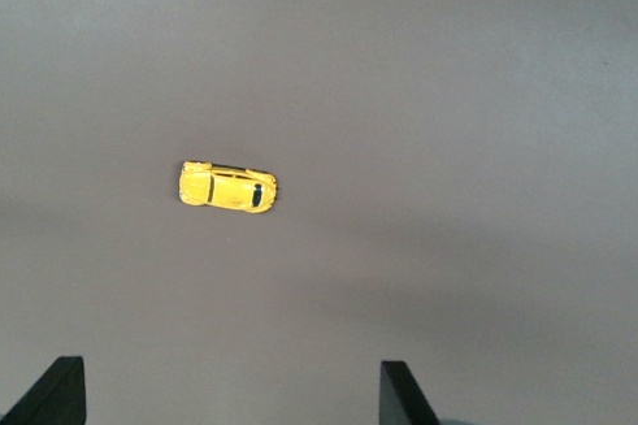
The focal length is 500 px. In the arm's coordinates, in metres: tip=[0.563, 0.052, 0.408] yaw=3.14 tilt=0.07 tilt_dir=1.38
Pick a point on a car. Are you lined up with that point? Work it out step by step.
Car: pixel (229, 187)
Spot straight below the gripper: (260, 176)
Error right in the picture ≈ -0.033 m
Error up in the picture ≈ -0.010 m
Picture right, in the arm's axes = (cos(yaw), sin(yaw)) = (cos(3.14), sin(3.14)) = (-1.000, 0.002)
Picture up, in the arm's axes = (-sin(yaw), cos(yaw)) = (-0.002, -1.000)
Move = error right · picture right + error up · picture up = -0.033 · (-1.000, 0.002) + (-0.010) · (-0.002, -1.000) = (0.033, 0.010) m
Target = tip + move = (0.563, 0.052) + (0.033, 0.010) = (0.596, 0.062) m
Length of the move = √(0.033² + 0.010²) = 0.034 m
Lined up (within 0.02 m)? 0.034 ≥ 0.02, so no
